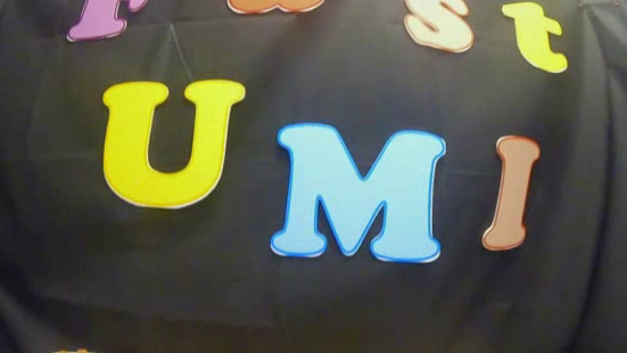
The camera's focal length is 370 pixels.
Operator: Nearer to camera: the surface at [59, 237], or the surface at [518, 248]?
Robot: the surface at [59, 237]
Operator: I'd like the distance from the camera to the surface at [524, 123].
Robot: 79.6 centimetres
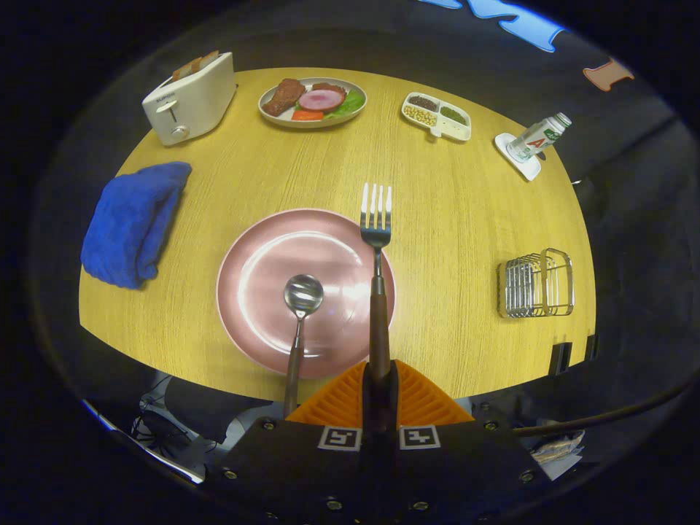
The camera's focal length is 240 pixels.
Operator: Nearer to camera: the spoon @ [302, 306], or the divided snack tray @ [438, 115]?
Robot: the spoon
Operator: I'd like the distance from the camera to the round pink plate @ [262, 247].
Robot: 27.1 centimetres
